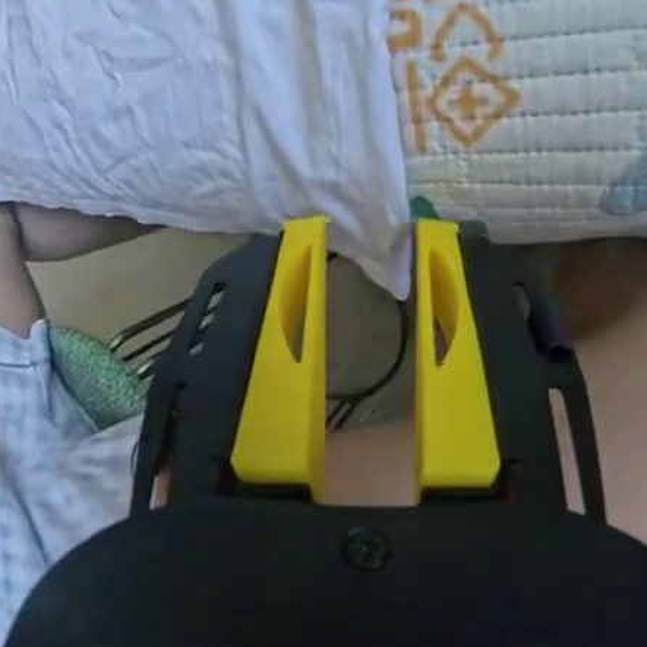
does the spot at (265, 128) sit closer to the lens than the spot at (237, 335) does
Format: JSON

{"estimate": false}

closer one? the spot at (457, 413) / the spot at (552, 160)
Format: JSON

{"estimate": "spot at (457, 413)"}

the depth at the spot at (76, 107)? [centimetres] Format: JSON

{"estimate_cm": 25.9}

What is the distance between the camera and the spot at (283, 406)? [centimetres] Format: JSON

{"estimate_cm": 7.5}

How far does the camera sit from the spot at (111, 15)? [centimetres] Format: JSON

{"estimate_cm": 20.5}

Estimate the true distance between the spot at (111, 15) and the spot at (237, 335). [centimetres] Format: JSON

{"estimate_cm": 26.0}

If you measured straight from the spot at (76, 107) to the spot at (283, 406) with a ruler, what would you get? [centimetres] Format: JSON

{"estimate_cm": 31.0}

